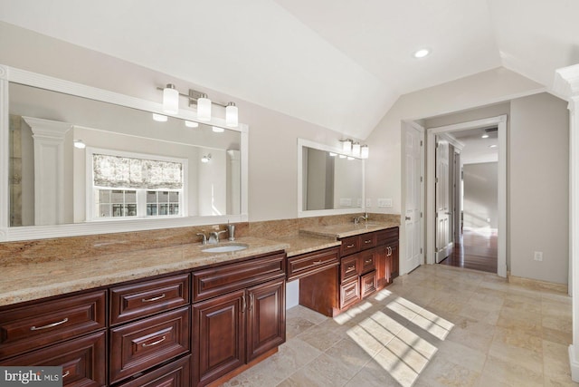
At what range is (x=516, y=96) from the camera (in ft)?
9.50

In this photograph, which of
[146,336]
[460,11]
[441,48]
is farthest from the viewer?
[441,48]

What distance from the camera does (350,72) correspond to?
285 centimetres

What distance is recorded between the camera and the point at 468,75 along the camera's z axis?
311 cm

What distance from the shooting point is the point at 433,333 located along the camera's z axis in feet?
7.34

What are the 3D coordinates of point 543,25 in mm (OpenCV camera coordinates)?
(1837, -1212, 1772)

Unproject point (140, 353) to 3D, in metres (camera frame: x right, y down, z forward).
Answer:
(-0.78, 0.84, 1.29)

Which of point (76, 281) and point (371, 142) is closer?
point (76, 281)

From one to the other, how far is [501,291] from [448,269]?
37.2 inches

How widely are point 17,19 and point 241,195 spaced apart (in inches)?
68.8

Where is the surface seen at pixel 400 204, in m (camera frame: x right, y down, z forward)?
(1.64, 0.16, 3.62)

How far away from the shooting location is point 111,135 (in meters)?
1.69

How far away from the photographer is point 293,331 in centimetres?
231

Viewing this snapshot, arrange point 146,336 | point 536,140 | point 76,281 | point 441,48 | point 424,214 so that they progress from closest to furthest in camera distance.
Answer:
point 76,281 → point 146,336 → point 441,48 → point 536,140 → point 424,214

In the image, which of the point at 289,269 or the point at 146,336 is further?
the point at 289,269

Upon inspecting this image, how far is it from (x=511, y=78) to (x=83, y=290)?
14.2 ft

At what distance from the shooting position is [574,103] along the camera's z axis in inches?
65.5

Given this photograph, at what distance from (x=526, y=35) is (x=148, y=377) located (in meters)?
3.60

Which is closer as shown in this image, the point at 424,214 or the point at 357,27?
the point at 357,27

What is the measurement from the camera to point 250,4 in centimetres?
179

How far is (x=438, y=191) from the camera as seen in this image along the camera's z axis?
4605mm

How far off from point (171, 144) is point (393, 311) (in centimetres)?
276

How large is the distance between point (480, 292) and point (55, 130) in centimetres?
455
